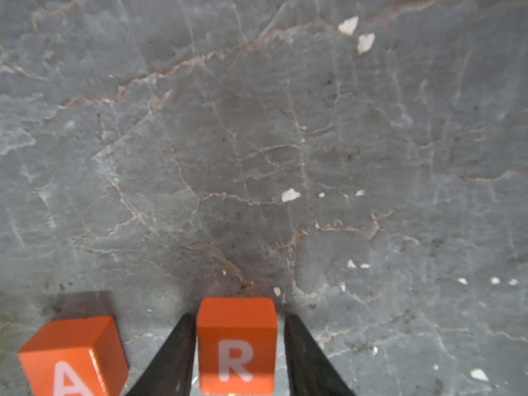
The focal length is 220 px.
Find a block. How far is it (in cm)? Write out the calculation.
Position in the image: (238, 323)
Opposite edges: (198, 345), (276, 346)
Span in the image = sqrt((276 - 198)**2 + (346 - 345)**2) = 78 px
Real span ~ 2.8 cm
Depth = focal length * real span / span in the image = 220 * 2.8 / 78 = 7.9 cm
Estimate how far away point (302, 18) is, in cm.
6.9
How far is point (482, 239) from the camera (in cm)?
8.7
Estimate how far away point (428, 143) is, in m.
0.078
